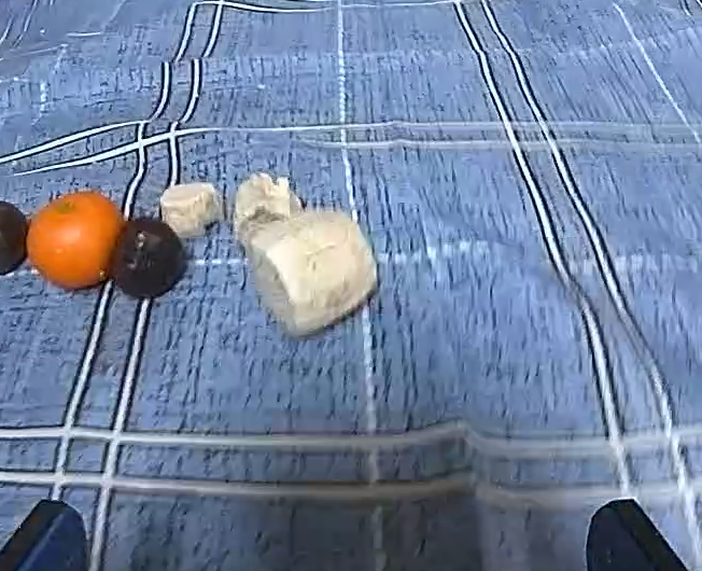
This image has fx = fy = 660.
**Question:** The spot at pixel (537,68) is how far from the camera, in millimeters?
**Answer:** 304 millimeters

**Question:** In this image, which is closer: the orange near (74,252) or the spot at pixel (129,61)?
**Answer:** the orange near (74,252)

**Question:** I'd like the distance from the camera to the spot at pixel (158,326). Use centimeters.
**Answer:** 20.4 centimeters

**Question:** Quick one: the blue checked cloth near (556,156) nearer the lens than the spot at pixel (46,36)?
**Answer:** yes

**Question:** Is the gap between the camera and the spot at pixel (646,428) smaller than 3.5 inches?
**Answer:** no

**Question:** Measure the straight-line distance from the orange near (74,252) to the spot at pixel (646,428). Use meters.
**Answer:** 0.184 meters

